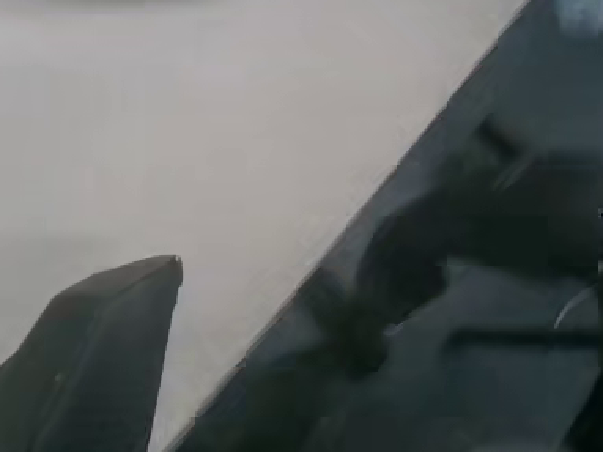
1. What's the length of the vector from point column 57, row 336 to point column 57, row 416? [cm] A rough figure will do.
1cm
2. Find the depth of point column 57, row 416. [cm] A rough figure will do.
6cm
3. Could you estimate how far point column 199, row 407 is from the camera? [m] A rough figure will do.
0.14m
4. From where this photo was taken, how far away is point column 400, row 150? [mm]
188mm
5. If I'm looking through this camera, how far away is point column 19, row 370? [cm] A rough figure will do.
7cm
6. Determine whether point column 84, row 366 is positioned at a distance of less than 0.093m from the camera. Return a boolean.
true
